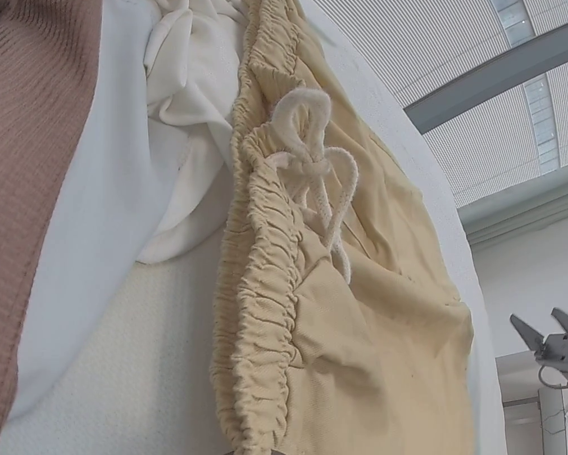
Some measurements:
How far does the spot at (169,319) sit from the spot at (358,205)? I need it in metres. 0.161 m
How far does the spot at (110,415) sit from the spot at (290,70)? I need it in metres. 0.181 m
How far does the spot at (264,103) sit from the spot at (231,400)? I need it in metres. 0.133 m
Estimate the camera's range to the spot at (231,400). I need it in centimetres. 7.3 cm
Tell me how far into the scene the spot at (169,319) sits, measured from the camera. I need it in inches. 3.9 in
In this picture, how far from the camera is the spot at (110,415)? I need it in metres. 0.067 m
